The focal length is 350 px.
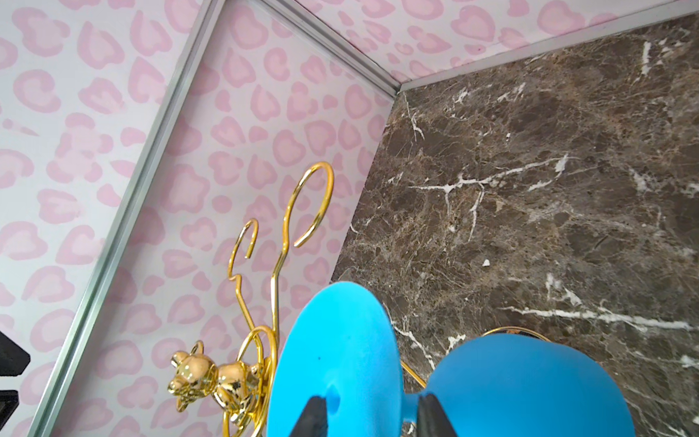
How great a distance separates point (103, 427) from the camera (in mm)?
663

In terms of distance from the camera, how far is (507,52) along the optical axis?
21.25 inches

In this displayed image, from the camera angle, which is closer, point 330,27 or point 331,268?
point 330,27

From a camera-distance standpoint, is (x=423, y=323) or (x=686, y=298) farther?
(x=423, y=323)

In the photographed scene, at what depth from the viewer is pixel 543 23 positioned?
0.471 metres

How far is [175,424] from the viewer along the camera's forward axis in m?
0.720

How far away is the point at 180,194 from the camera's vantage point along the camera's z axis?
0.668 meters

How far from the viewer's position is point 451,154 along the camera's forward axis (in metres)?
0.562

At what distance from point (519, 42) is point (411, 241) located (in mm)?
339

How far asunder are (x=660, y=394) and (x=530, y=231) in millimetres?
184

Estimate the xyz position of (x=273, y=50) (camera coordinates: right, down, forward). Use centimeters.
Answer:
(-15.0, -31.5, 70.5)

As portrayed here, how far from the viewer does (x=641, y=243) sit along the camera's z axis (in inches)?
12.05

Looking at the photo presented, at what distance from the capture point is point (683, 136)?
1.000 ft

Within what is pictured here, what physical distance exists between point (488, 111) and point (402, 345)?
359 millimetres

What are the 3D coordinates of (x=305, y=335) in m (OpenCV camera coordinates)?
(-0.018, 0.045, 0.144)

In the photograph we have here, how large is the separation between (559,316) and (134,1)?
0.757 m

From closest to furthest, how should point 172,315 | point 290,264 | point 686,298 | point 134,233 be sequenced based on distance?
point 686,298, point 134,233, point 172,315, point 290,264

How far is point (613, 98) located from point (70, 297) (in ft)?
2.755

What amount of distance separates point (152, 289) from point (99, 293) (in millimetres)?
84

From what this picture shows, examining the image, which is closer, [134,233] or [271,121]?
[134,233]

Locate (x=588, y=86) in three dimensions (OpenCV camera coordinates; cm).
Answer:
(28.7, -14.7, 39.8)

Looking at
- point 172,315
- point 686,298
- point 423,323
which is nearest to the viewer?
point 686,298

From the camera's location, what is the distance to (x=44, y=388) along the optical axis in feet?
2.017
